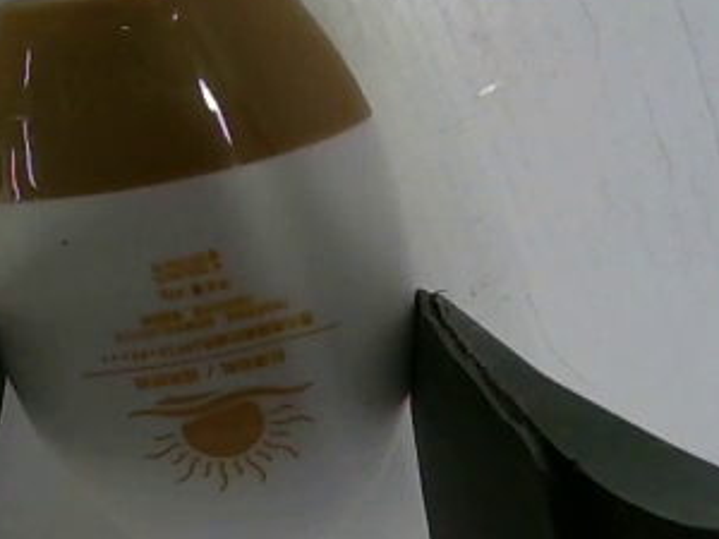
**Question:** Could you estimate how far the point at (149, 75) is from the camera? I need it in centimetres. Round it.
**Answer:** 11

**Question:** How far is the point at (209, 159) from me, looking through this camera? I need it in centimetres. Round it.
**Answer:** 11

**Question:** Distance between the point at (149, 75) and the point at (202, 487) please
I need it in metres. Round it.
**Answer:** 0.06

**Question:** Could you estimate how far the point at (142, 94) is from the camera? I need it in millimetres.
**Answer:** 112

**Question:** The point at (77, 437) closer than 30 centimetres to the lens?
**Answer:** Yes

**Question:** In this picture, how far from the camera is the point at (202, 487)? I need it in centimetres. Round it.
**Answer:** 13

